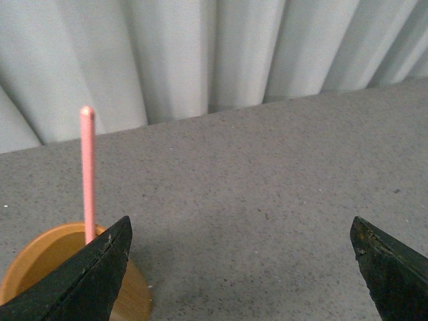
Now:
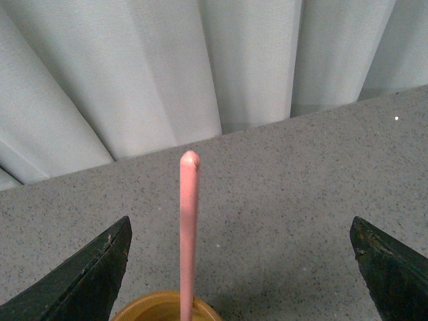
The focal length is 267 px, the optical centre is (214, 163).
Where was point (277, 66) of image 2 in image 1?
[191, 68]
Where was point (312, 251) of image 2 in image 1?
[212, 217]
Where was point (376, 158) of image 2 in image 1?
[269, 147]
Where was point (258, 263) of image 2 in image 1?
[168, 227]
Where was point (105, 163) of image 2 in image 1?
[32, 146]
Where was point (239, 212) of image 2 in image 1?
[155, 188]
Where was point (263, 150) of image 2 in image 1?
[180, 139]
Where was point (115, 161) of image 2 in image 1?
[43, 145]
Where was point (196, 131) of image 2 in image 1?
[123, 120]
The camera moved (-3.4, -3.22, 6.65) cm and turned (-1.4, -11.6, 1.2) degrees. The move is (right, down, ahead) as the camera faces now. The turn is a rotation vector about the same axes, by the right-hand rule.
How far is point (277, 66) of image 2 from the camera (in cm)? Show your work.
In image 1: (191, 68)
Lens distortion: small
Without the rotation = (191, 68) rotated by (1.4, 11.6, -1.2) degrees = (243, 60)
Parallax in x = 243 - 277 = -34 px
Pixels from centre = 243 - 214 = 29 px
Depth = (focal length × move right - pixels from centre × move ahead) / parallax = (267 × (-3.4) - 29 × 6.65) / (-34) = (-907.8 - 192.85) / (-34) = -1100.65 / (-34) = 32.4 cm
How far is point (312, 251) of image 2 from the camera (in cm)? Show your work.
In image 1: (212, 217)
Lens distortion: small
Without the rotation = (212, 217) rotated by (1.4, 11.6, -1.2) degrees = (268, 211)
Parallax in x = 268 - 312 = -44 px
Pixels from centre = 268 - 214 = 54 px
Depth = (focal length × move right - pixels from centre × move ahead) / parallax = (267 × (-3.4) - 54 × 6.65) / (-44) = (-907.8 - 359.1) / (-44) = -1266.9 / (-44) = 28.8 cm
